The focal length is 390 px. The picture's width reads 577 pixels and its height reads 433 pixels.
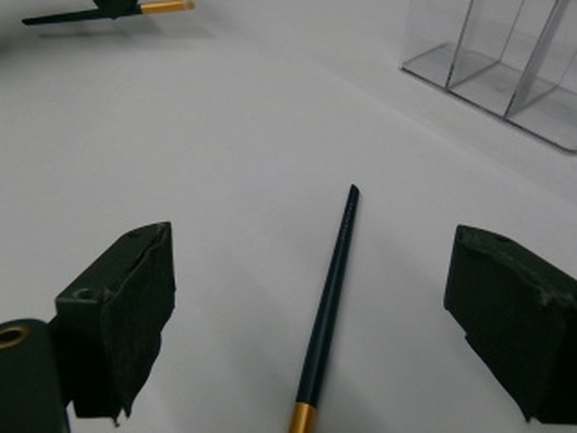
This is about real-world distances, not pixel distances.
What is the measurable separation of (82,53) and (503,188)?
33.1 cm

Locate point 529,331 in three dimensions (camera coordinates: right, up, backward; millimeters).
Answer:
(44, -21, -73)

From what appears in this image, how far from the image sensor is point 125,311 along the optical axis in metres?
0.069

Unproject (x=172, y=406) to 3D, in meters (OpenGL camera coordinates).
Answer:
(-0.041, -0.067, -0.136)

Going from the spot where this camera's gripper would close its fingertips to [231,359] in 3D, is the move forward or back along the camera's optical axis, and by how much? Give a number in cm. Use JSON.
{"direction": "forward", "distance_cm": 3.4}

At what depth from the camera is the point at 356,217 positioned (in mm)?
191

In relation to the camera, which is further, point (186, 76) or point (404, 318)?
point (186, 76)

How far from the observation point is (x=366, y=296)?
16.2 centimetres

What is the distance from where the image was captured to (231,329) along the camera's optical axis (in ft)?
0.508

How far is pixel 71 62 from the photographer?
1.024ft

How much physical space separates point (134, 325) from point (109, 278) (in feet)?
0.035

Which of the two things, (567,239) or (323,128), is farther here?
(323,128)

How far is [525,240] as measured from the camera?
0.582 feet

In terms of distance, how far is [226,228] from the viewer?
0.190 metres

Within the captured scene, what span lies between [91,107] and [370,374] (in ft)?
0.809

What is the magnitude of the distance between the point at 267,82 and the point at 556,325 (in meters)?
0.245

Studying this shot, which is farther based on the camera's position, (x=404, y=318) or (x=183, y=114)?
(x=183, y=114)

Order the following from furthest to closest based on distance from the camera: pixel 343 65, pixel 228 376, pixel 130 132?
pixel 343 65 > pixel 130 132 > pixel 228 376

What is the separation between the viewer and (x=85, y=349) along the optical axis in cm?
6.3

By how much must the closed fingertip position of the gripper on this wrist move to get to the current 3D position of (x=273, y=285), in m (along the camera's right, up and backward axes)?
(-0.011, -0.023, -0.055)

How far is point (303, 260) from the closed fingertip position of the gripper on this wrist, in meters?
0.064

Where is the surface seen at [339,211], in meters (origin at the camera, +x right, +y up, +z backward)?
(0.025, 0.002, -0.194)

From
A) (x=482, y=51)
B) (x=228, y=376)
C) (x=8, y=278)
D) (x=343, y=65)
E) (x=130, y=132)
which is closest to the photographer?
(x=228, y=376)

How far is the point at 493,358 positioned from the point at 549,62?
182mm

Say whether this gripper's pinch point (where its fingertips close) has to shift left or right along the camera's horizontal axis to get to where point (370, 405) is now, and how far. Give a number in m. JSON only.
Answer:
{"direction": "right", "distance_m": 0.024}

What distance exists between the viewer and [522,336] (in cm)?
7.5
